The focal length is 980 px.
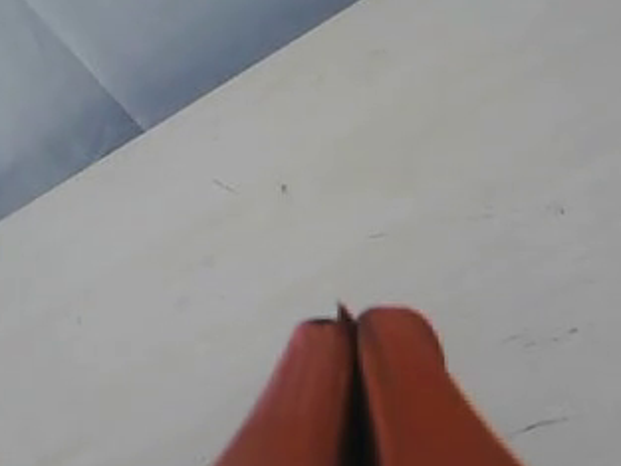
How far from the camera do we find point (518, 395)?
0.356 metres

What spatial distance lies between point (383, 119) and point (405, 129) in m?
0.024

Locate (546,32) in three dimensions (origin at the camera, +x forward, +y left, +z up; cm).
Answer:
(51.8, -12.8, 10.8)

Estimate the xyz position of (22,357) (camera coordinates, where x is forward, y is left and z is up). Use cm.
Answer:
(58.3, 16.5, -7.0)

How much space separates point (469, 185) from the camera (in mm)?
459

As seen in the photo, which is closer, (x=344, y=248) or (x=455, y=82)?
(x=344, y=248)

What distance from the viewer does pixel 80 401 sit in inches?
20.28

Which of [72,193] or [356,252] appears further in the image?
[72,193]

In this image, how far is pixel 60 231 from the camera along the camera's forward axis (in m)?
0.682

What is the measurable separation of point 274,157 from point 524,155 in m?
0.182

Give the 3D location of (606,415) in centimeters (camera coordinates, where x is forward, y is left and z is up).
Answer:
(33.1, -9.8, -6.0)

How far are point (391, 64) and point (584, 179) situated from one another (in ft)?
0.658

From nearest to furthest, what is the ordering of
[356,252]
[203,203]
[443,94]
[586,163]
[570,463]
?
[570,463]
[586,163]
[356,252]
[443,94]
[203,203]

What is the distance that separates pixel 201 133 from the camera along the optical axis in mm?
670

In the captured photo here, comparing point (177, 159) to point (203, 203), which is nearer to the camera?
point (203, 203)

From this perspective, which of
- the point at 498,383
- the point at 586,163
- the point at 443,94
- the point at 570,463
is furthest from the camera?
the point at 443,94

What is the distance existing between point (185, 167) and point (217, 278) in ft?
0.461

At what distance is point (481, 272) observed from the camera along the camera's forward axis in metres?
0.412

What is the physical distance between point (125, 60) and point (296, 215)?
0.955ft

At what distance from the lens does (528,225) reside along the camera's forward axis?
16.44 inches

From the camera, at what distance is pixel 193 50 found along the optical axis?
2.479 ft

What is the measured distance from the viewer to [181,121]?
2.303 ft

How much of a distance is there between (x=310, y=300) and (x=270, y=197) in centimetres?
10.6
